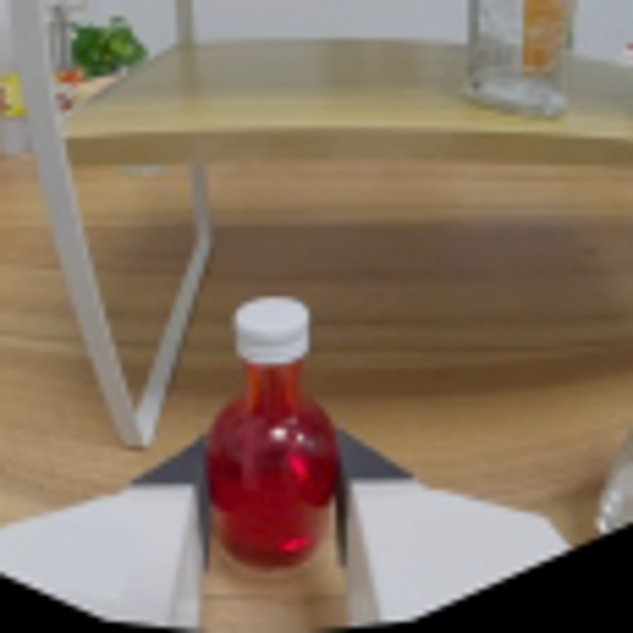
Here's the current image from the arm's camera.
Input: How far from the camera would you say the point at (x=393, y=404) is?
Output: 25.4 cm
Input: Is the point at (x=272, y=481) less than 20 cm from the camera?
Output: Yes
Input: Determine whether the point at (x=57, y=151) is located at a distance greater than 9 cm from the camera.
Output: Yes
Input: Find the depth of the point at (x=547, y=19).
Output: 11.4 cm
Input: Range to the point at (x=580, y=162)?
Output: 13.2 cm
